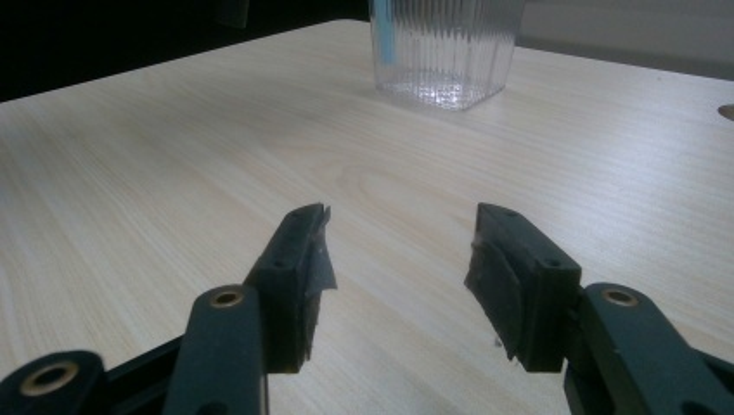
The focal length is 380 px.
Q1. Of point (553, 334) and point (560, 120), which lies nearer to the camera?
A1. point (553, 334)

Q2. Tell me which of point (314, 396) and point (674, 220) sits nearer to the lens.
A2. point (314, 396)

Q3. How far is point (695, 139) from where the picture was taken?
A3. around 269 mm

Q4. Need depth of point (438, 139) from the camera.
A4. around 279 mm

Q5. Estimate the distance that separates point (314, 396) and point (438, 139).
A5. around 201 mm

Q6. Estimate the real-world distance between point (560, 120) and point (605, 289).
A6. around 270 mm

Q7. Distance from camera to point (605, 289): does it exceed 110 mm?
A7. no

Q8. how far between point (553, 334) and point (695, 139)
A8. around 290 mm

